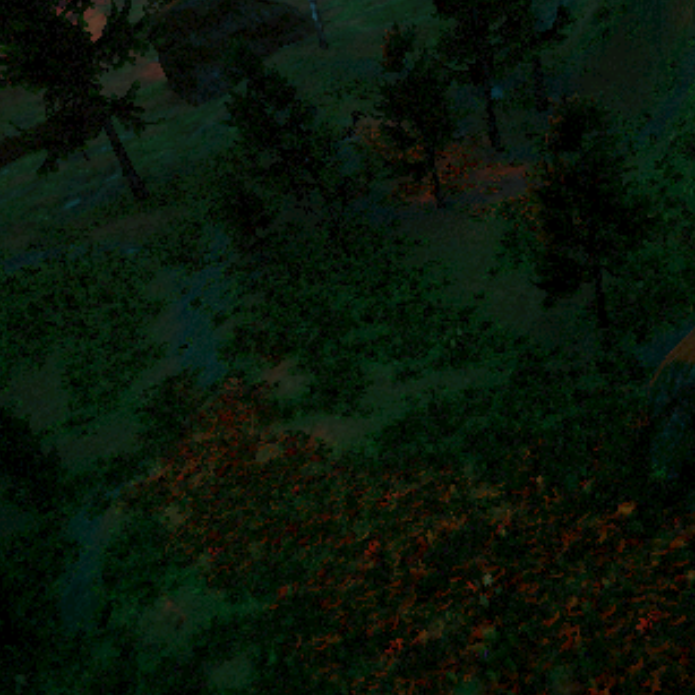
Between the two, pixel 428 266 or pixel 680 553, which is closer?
pixel 680 553

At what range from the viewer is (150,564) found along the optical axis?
1627cm

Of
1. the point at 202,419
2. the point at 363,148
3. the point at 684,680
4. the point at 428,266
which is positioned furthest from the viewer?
the point at 363,148

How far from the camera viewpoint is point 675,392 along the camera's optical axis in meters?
12.5

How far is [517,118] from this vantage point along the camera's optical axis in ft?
107

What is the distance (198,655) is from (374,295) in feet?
45.1

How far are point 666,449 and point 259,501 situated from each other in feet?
30.7

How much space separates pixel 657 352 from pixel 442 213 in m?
12.6

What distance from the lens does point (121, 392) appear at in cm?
2681

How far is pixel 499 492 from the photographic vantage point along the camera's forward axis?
1422cm

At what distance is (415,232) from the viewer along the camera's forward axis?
88.3 ft

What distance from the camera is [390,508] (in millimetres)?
15385

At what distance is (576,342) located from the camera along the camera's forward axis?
1929 cm

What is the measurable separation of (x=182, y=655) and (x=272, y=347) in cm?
1221

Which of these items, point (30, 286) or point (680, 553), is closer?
point (680, 553)

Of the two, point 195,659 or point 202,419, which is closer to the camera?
point 195,659

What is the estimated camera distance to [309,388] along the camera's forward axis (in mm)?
21644

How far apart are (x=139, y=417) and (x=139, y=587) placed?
985cm

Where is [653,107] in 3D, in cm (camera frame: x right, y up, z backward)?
(1208, 929, -2838)

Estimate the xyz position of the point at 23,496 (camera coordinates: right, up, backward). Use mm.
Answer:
(-9472, -4622, -22889)

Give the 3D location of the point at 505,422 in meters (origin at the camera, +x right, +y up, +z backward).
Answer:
(3.80, -1.81, -16.75)

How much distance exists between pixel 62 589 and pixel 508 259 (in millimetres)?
16030

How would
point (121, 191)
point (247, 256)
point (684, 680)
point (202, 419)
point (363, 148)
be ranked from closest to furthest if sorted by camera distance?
1. point (684, 680)
2. point (202, 419)
3. point (247, 256)
4. point (363, 148)
5. point (121, 191)
